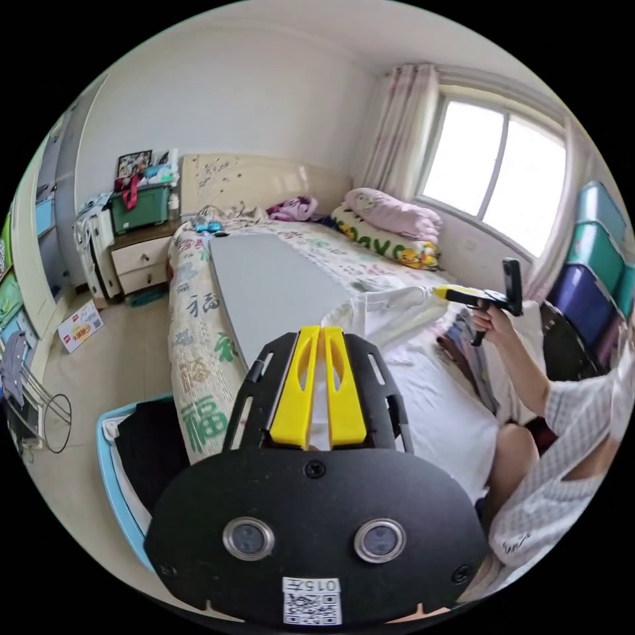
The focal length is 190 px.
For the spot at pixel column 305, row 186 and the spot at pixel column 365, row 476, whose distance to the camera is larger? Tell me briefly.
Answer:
Farther: the spot at pixel column 305, row 186
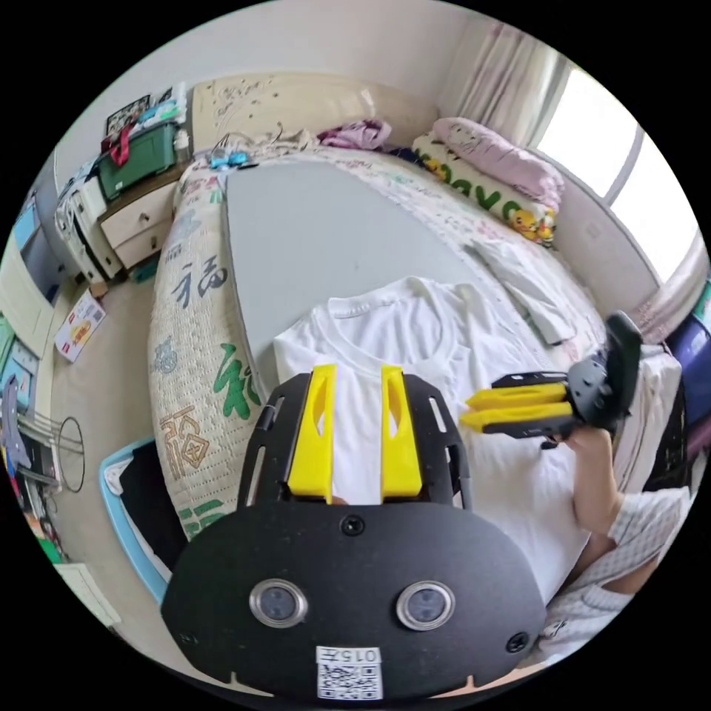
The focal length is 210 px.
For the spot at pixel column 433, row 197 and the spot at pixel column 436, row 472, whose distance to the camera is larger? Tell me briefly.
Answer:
Farther: the spot at pixel column 433, row 197
